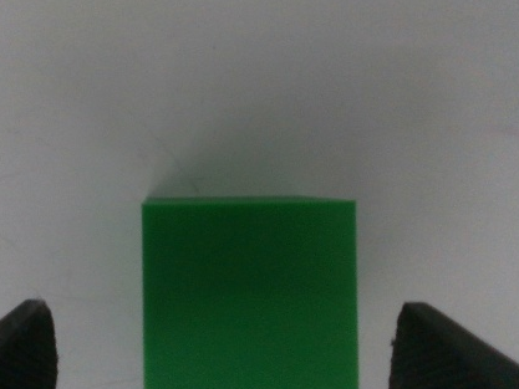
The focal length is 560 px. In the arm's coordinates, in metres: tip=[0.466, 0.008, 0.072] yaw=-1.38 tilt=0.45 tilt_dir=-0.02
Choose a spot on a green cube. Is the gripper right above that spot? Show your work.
Green cube: pixel (249, 303)
Going straight down, the gripper lands at: (216, 340)
Gap right in the image ≈ 0.008 m
Gap up in the image ≈ 0.009 m
Image right, in the arm's axes = (cos(yaw), sin(yaw)) = (cos(-1.38), sin(-1.38)) = (0.190, -0.982)
Image up, in the arm's axes = (-sin(yaw), cos(yaw)) = (0.982, 0.190)
Move = gap right × image right + gap up × image up = 0.008 × (0.190, -0.982) + 0.009 × (0.982, 0.190) = (0.010, -0.006) m
Target = tip + move = (0.466, 0.008) + (0.010, -0.006) = (0.476, 0.002) m
Length of the move = √(0.010² + (-0.006)²) = 0.012 m
Lined up (within 0.02 m)? 0.012 < 0.02, so yes
